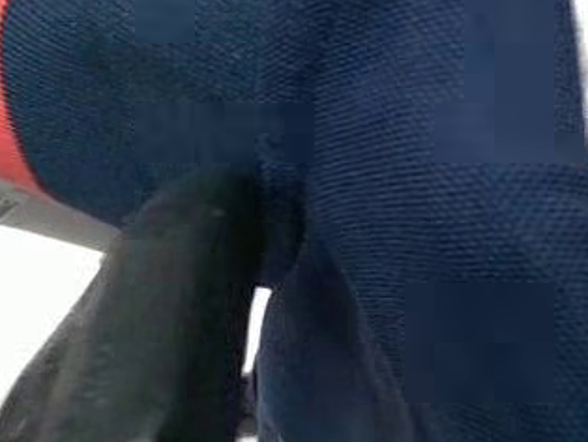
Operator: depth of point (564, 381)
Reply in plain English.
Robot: Close to 7cm.
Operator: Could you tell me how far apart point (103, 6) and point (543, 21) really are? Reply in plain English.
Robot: ~6cm
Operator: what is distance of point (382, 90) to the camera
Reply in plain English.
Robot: Looks like 8cm.
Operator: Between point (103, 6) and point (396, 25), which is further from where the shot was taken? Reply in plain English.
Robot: Point (103, 6) is further.
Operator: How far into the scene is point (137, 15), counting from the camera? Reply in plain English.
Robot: Its depth is about 10cm.
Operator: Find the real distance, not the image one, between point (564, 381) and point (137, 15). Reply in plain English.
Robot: The distance is about 7cm.
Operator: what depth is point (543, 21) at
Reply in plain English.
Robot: The depth is 7cm.
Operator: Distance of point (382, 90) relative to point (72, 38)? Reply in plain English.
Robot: Approximately 5cm.
